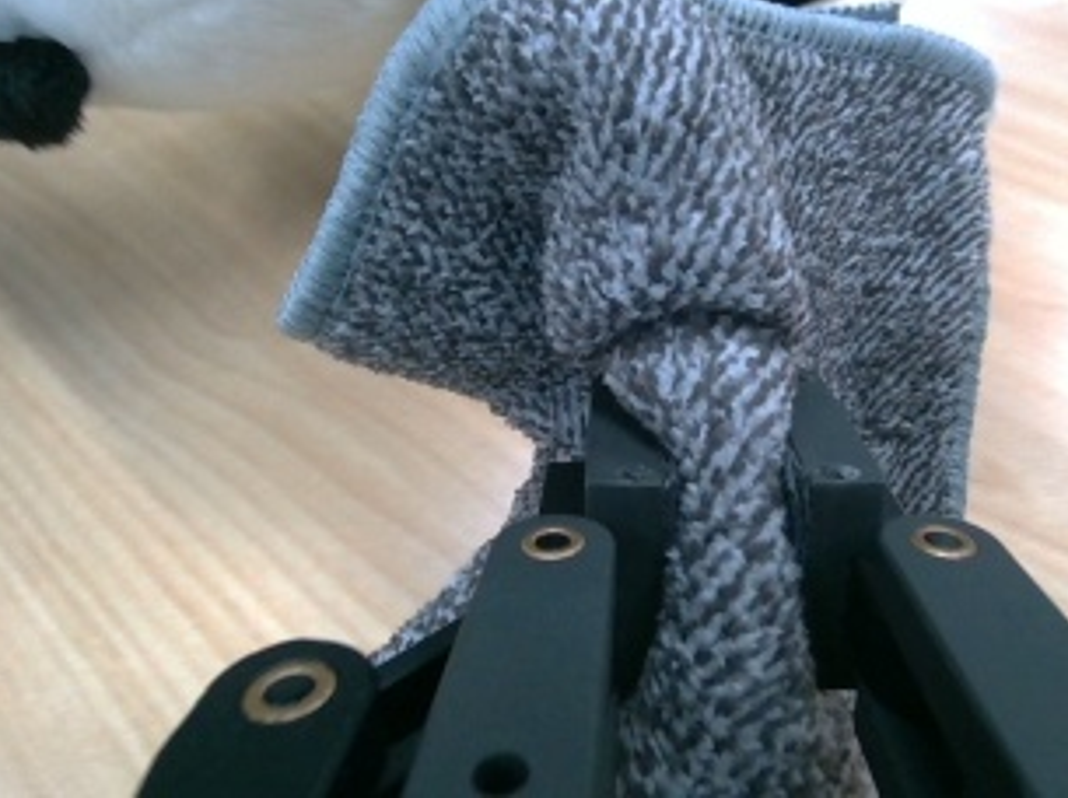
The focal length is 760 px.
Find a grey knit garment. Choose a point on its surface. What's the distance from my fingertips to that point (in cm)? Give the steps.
Where the fingertips would meet: at (699, 421), depth ≈ 11.2 cm
Grey knit garment: at (660, 201), depth ≈ 8.0 cm
Ahead = object depth − fingertip depth = 8.0 − 11.2 = -3.2 cm
Right of the fingertips ≈ -0.7 cm
Down from the fingertips ≈ -2.5 cm
Total distance = √(ahead² + right² + down²) = √((-3.2)² + (-0.7)² + (-2.5)²) = 4.1 cm
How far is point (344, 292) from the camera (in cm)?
8.8
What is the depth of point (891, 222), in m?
0.098
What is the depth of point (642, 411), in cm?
8.3
